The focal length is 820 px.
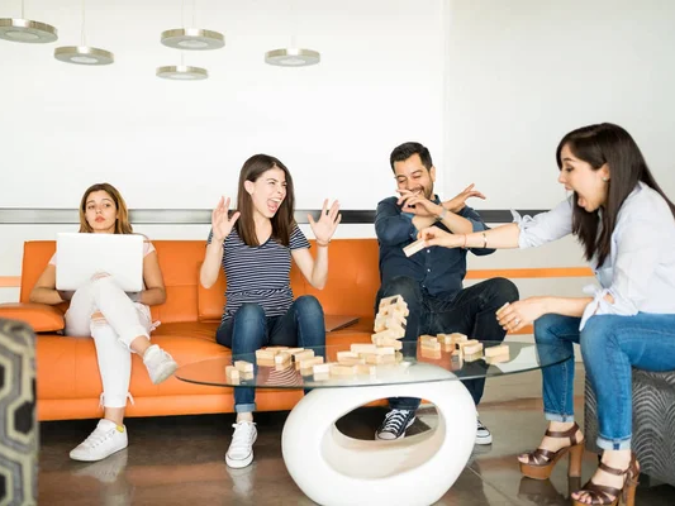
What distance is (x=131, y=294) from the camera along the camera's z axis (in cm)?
320

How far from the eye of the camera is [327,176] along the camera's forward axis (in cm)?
581

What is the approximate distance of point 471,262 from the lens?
5.40 m

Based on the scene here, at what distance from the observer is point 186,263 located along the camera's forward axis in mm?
3485

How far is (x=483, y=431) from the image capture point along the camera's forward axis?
284cm

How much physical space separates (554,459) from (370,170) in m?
3.69

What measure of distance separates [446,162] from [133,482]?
388 cm

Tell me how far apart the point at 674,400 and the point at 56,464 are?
187cm

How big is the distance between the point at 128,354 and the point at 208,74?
10.2ft

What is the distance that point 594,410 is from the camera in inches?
95.4

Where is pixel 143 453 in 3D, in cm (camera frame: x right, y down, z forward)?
(-65, 68, 275)

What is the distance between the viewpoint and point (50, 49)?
5263 millimetres

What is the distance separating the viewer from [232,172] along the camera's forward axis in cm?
562

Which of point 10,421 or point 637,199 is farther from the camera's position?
point 637,199

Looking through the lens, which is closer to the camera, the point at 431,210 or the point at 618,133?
the point at 618,133

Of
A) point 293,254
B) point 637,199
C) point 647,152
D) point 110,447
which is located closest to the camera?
point 637,199

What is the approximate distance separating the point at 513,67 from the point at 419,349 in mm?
3600

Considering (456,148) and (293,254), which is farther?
(456,148)

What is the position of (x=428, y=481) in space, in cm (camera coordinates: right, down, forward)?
(24, 60, 214)

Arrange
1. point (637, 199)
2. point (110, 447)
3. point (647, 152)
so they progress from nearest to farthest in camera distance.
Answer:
point (637, 199)
point (110, 447)
point (647, 152)

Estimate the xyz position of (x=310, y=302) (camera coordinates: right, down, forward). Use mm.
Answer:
(-90, 170, 2774)

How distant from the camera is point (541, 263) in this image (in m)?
5.37

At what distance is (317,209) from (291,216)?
2085 mm
